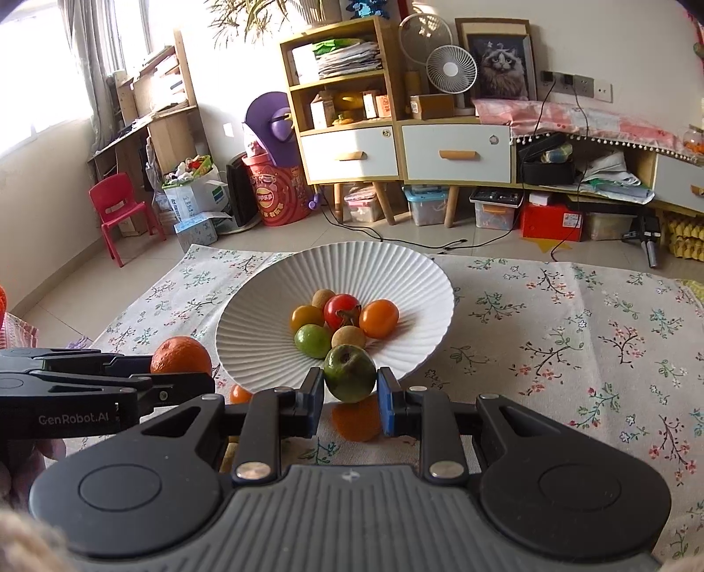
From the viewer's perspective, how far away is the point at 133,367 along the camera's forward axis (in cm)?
18.1

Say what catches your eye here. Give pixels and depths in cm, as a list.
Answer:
- green fruit (350, 373): 13.1 cm

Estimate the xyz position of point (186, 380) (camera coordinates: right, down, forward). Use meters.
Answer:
(-0.082, 0.041, 0.149)

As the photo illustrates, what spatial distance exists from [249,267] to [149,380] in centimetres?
33.4

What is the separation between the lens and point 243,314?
11.95 inches

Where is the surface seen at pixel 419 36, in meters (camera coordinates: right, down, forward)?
(0.267, -0.996, 0.927)

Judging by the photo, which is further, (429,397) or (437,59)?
(437,59)

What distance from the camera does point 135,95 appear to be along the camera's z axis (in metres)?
1.628

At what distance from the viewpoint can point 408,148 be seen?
1.003 m

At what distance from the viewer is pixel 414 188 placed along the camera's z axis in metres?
1.162

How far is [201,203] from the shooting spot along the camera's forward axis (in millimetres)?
1480

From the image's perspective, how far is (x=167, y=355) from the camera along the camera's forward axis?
7.01 inches

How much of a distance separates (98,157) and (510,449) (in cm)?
267.2

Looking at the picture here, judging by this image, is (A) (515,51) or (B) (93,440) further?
(A) (515,51)

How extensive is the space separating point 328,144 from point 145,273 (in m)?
1.041

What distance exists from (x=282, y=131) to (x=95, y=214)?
177.5 centimetres

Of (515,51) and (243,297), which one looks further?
(515,51)

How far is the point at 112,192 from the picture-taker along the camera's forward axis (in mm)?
1559
